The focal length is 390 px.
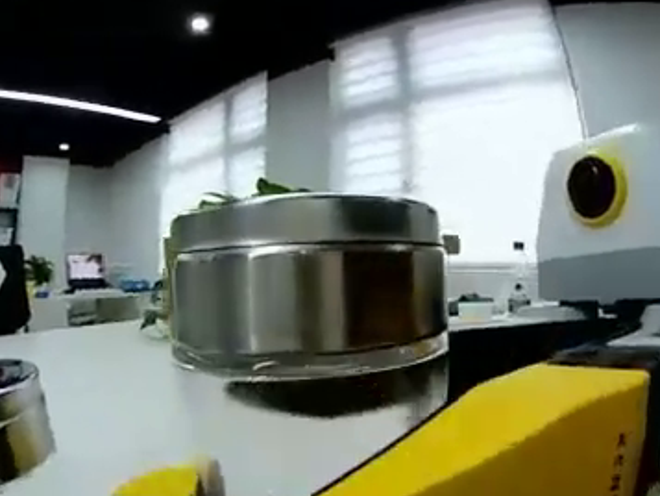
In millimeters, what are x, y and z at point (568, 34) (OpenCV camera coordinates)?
(1442, -1357, 1791)

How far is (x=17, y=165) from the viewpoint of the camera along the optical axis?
3757mm

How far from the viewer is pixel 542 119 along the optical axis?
197.4 centimetres

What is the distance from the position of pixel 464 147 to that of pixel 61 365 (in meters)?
2.314

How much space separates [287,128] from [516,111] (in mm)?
1756

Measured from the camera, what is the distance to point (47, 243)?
399.5 cm

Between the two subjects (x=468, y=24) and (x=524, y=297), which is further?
(x=468, y=24)

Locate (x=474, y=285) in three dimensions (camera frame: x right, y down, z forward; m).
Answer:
(0.851, 0.209, 2.180)

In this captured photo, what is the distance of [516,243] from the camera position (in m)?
0.948

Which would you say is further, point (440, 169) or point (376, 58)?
point (376, 58)

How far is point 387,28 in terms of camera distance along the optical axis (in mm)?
2553

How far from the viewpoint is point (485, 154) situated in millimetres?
2187

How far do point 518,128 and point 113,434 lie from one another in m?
2.391

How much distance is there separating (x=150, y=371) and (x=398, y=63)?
2.598 metres

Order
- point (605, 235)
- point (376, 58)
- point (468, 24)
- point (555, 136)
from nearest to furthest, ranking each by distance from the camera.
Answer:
point (605, 235) < point (555, 136) < point (468, 24) < point (376, 58)

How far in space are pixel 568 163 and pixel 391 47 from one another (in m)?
2.832

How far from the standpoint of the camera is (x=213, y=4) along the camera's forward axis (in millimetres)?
2542

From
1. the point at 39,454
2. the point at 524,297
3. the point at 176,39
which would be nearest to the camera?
the point at 39,454

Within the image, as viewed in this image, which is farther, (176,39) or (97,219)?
(97,219)

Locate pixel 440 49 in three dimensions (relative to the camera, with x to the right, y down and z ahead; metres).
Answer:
(0.748, -1.371, 2.336)

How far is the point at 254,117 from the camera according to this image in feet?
10.861

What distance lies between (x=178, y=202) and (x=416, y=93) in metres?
2.712

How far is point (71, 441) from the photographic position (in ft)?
0.856
